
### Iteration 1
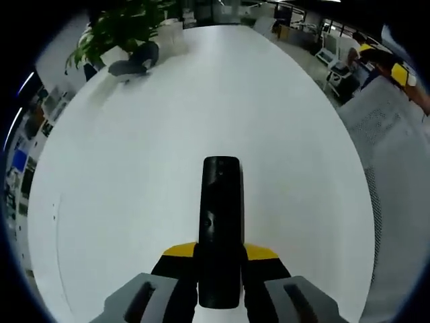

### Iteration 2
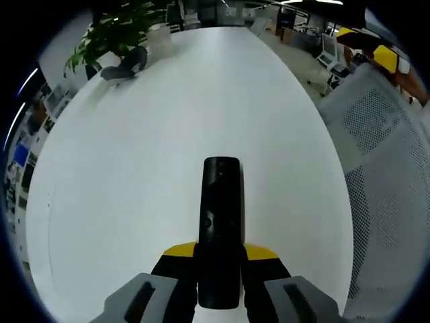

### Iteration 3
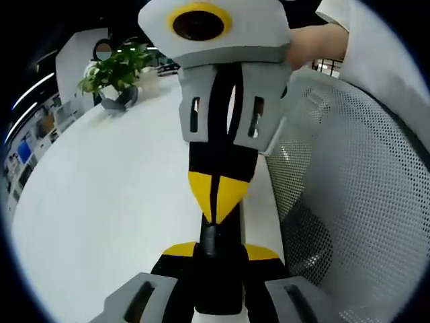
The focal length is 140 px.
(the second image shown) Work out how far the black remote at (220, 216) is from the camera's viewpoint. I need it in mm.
About 109 millimetres from the camera.
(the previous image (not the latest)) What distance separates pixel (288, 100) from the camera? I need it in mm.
Roughly 208 millimetres.
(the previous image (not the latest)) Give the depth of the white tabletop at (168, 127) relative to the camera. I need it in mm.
That's 185 millimetres.
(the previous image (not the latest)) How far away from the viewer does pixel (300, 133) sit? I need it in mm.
176 millimetres, roughly.
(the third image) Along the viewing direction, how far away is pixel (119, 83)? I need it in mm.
About 377 millimetres from the camera.
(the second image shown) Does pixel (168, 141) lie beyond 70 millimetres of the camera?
Yes.
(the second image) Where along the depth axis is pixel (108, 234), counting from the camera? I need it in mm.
Roughly 124 millimetres from the viewpoint.
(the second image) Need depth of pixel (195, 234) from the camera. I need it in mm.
It's roughly 128 millimetres from the lens.
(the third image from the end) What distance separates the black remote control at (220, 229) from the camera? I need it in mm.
Looks like 105 millimetres.
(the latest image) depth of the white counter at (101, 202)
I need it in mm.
I'd say 150 millimetres.
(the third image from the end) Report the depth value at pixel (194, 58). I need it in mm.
Approximately 291 millimetres.
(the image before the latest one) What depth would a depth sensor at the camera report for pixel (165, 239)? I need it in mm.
Somewhere near 125 millimetres.
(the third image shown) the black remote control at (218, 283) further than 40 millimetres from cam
Yes.
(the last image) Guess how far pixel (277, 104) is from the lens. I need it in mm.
77 millimetres, roughly.
